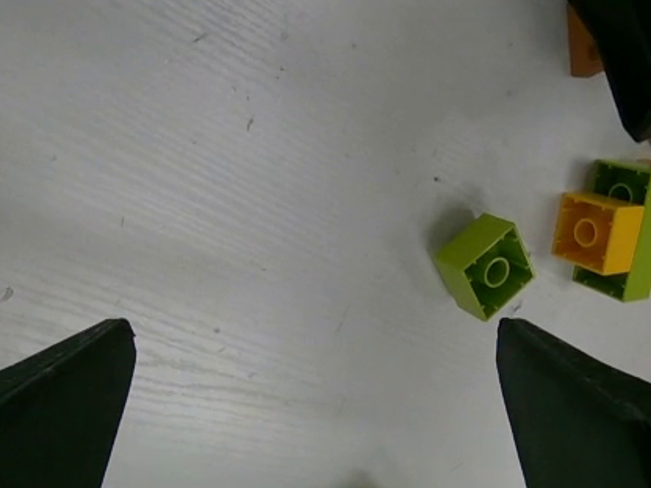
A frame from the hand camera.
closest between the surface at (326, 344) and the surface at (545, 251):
The surface at (326, 344).
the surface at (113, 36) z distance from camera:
18.3 centimetres.
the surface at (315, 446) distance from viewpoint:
26.4 centimetres.
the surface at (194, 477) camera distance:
24.0 centimetres.
